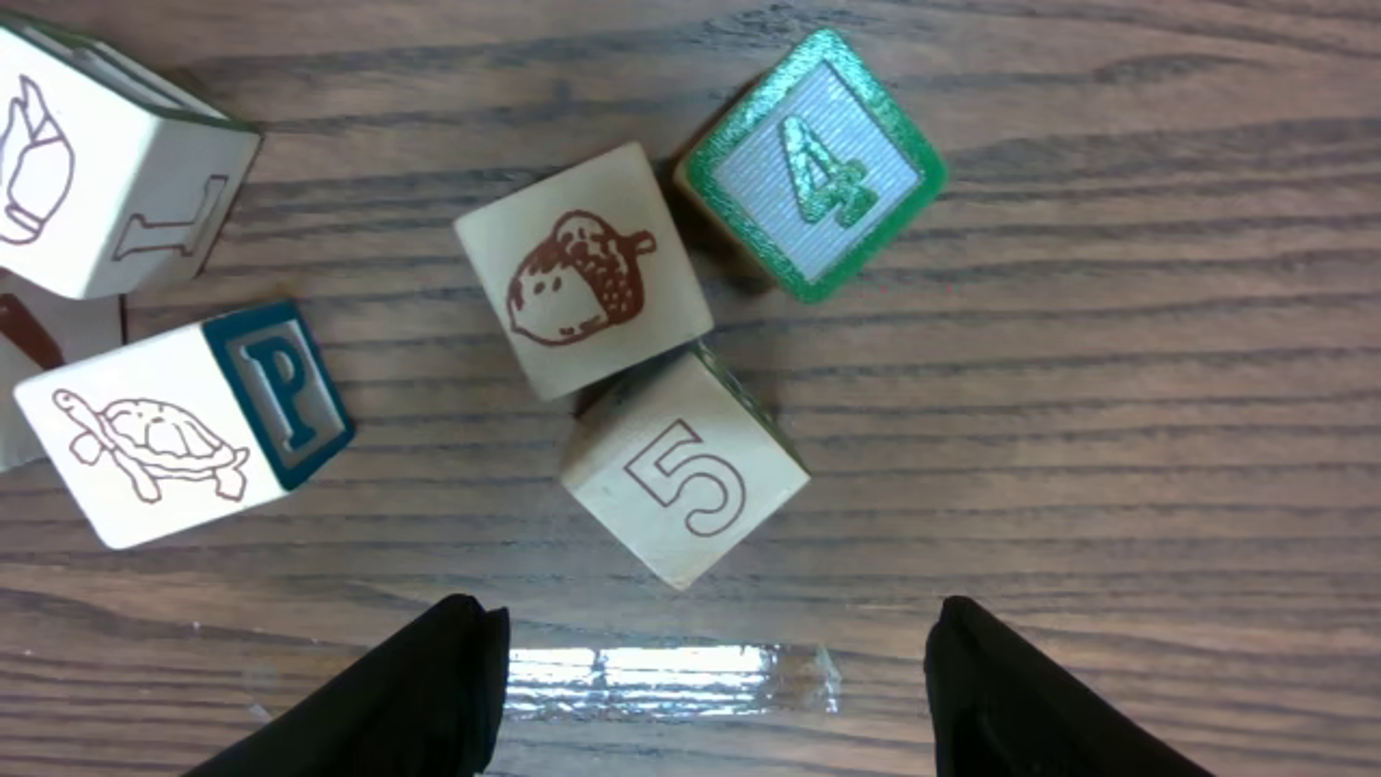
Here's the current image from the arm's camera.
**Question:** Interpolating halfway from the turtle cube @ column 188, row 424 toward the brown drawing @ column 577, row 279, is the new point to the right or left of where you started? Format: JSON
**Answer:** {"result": "right"}

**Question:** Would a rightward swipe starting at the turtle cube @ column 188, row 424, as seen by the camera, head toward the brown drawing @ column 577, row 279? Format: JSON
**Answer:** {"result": "yes"}

